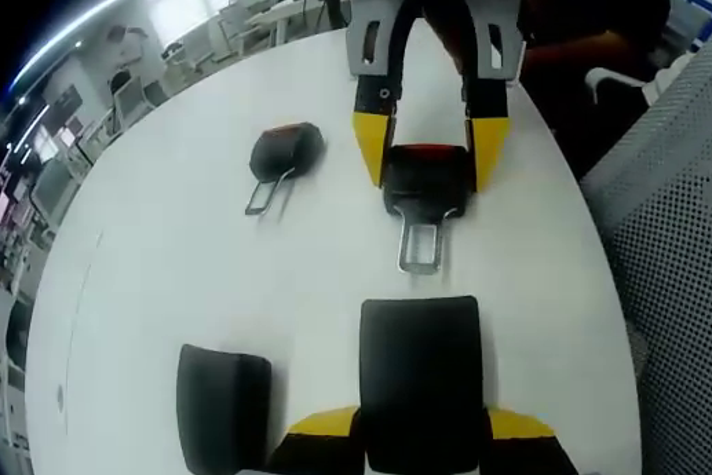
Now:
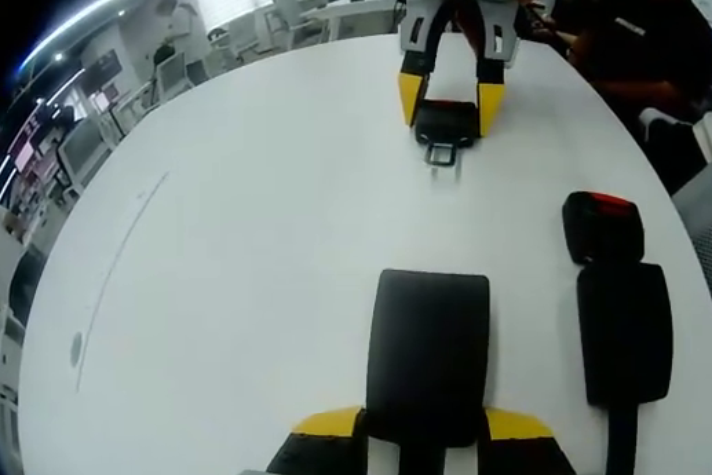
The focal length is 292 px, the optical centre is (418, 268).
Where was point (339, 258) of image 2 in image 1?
[186, 310]
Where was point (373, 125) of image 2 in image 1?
[234, 161]
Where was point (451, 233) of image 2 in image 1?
[261, 278]
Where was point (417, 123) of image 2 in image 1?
moved
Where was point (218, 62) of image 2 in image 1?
[178, 77]
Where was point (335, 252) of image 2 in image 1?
[184, 305]
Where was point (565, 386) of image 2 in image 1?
hidden
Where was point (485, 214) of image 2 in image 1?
[296, 251]
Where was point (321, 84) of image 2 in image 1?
[215, 116]
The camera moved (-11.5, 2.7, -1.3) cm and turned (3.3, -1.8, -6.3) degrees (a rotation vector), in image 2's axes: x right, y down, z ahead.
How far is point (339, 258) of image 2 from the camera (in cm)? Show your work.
Same point in image 1: (186, 310)
Lens distortion: too large to triangulate
Estimated depth ≈ 17.6 cm
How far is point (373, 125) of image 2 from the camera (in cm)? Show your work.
Same point in image 1: (234, 161)
Lens distortion: too large to triangulate
Estimated depth ≈ 25.0 cm
